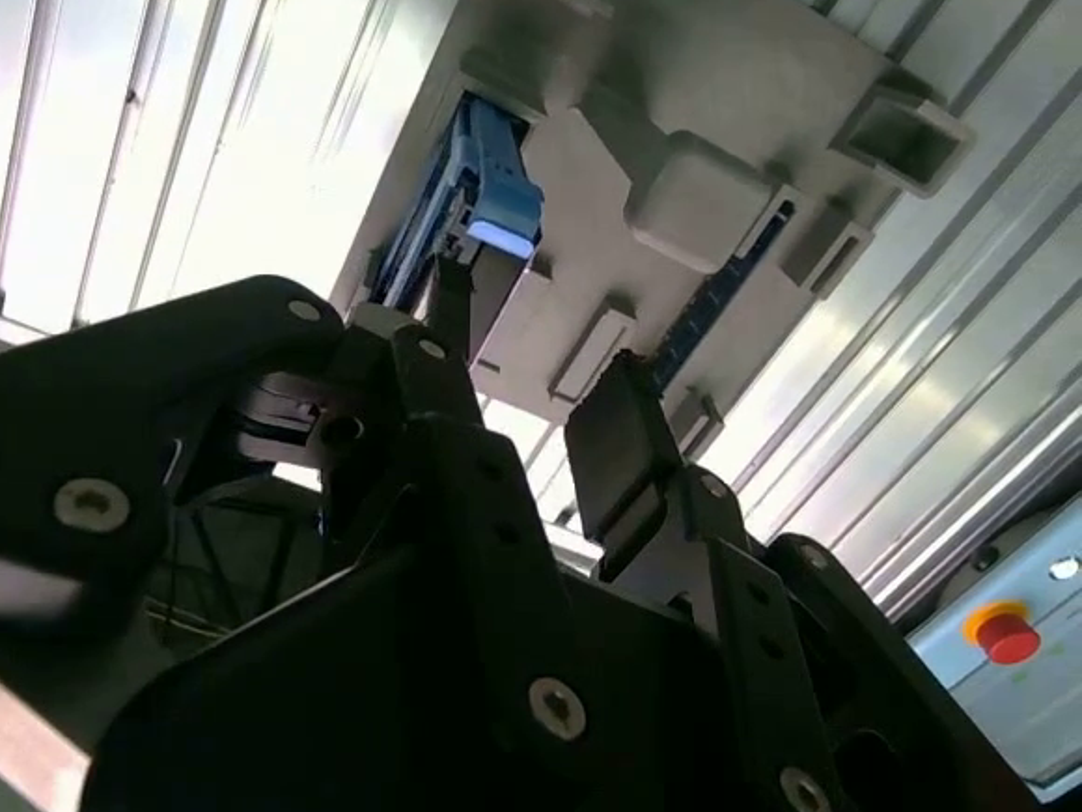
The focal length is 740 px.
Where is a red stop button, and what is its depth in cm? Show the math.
Position in the image: (1010, 641)
Endpoints: (989, 657), (1024, 621)
Span in pixels = sqrt((1024 - 989)^2 + (657 - 621)^2) = 50 px
Real span ≈ 2.8 cm
Distance = focal length * real span / span in pixels = 740 * 2.8 / 50 = 41.4 cm
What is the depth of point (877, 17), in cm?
30.2
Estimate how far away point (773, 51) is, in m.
0.303
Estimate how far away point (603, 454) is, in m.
0.140
